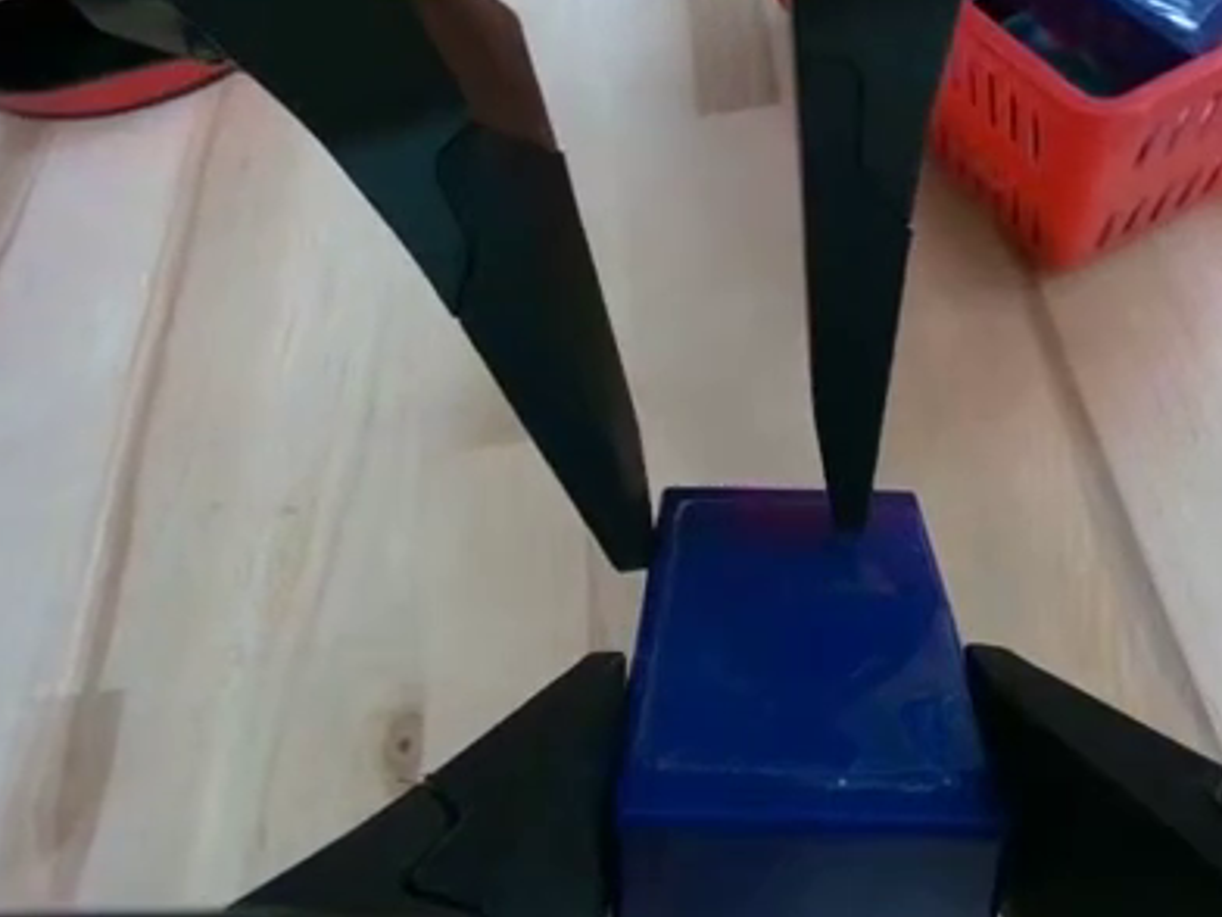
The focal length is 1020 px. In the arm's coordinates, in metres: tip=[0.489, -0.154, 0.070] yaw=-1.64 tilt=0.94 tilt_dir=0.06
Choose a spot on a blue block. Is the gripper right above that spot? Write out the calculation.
Blue block: pixel (808, 809)
Going straight down, the gripper lands at: (815, 704)
Offset right in the image ≈ 0.000 m
Offset up in the image ≈ -0.017 m
Image right, in the arm's axes = (cos(yaw), sin(yaw)) = (cos(-1.64), sin(-1.64)) = (-0.069, -0.998)
Image up, in the arm's axes = (-sin(yaw), cos(yaw)) = (0.998, -0.069)
Move = offset right × image right + offset up × image up = 0.000 × (-0.069, -0.998) + (-0.017) × (0.998, -0.069) = (-0.017, 0.001) m
Target = tip + move = (0.489, -0.154) + (-0.017, 0.001) = (0.472, -0.153) m
Length of the move = √((-0.017)² + 0.001²) = 0.017 m
Lined up (within 0.02 m)? 0.017 < 0.02, so yes
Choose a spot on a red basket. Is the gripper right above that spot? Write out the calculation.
Red basket: pixel (1086, 166)
Going straight down, the gripper lands at: (815, 704)
Offset right in the image ≈ 0.054 m
Offset up in the image ≈ 0.119 m
Image right, in the arm's axes = (cos(yaw), sin(yaw)) = (cos(-1.64), sin(-1.64)) = (-0.069, -0.998)
Image up, in the arm's axes = (-sin(yaw), cos(yaw)) = (0.998, -0.069)
Move = offset right × image right + offset up × image up = 0.054 × (-0.069, -0.998) + 0.119 × (0.998, -0.069) = (0.115, -0.062) m
Target = tip + move = (0.489, -0.154) + (0.115, -0.062) = (0.604, -0.216) m
Length of the move = √(0.115² + (-0.062)²) = 0.131 m
Lined up (within 0.02 m)? 0.131 ≥ 0.02, so no
